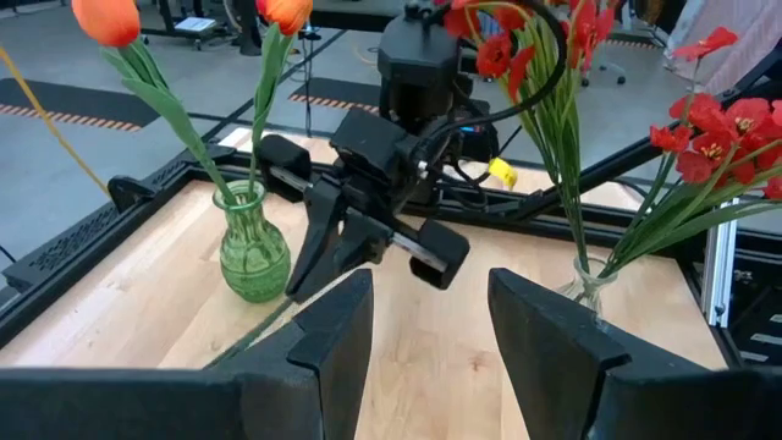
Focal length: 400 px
Input: From the tips of the fingers, how far forward along the approach axis is the orange tulip at pixel (106, 17)?
Output: 15.5cm in the pointing direction.
Input: Operator question: how far should I jog the arm left/right and up/down to center on the orange tulip at pixel (106, 17)?
Output: 17.6cm to the left and 9.0cm up, then it's aligned.
